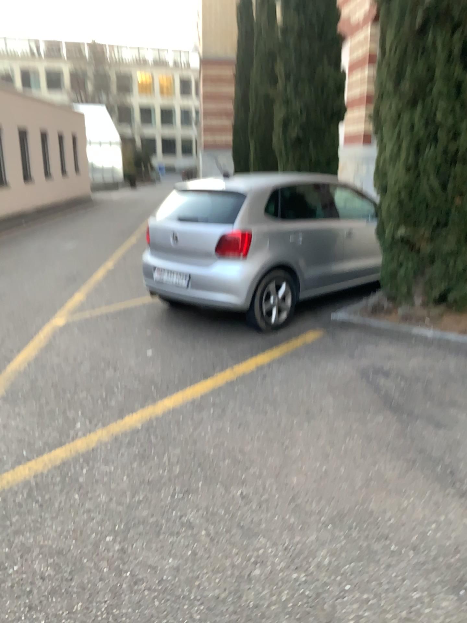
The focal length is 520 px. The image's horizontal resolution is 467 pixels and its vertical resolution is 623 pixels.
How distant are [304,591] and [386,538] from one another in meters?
0.51

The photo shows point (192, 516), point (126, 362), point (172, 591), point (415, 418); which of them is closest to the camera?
point (172, 591)

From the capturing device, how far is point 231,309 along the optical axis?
461 cm

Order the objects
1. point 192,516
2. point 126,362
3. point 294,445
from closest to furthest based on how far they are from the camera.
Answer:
point 192,516
point 294,445
point 126,362

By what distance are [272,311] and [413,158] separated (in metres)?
1.81

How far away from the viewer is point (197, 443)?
2959 mm

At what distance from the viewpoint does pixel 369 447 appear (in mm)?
2881

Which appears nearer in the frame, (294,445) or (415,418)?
(294,445)

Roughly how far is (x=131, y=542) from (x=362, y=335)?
279 cm

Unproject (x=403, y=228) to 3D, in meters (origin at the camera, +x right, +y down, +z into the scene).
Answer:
(1.58, -0.70, 4.78)

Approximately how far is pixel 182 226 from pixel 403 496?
315 cm

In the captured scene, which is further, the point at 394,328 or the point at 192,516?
the point at 394,328

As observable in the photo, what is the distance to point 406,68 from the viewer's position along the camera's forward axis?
4.36m

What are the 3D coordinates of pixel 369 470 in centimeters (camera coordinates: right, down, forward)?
(71, 85, 267)

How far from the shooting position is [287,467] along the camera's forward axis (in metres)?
2.71

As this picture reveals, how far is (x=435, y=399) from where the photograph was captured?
3.35 meters

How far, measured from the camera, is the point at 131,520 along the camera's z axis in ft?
7.66

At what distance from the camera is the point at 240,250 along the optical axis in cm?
463

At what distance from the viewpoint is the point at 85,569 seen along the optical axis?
6.72 feet

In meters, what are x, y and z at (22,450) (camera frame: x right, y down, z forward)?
(-1.21, 0.83, 2.98)

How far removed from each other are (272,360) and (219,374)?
0.48m

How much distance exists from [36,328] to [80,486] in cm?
250

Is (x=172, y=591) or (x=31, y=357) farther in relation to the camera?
(x=31, y=357)
